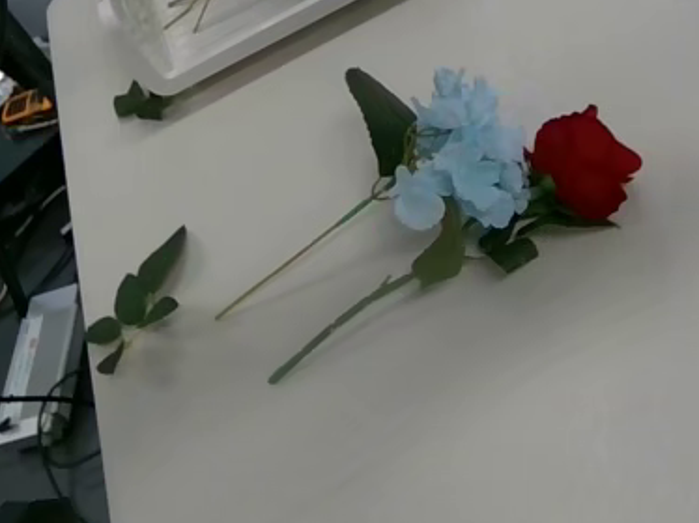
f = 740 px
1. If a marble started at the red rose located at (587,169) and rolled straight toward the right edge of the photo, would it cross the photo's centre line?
no
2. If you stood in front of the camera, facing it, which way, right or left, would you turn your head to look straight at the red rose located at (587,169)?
left
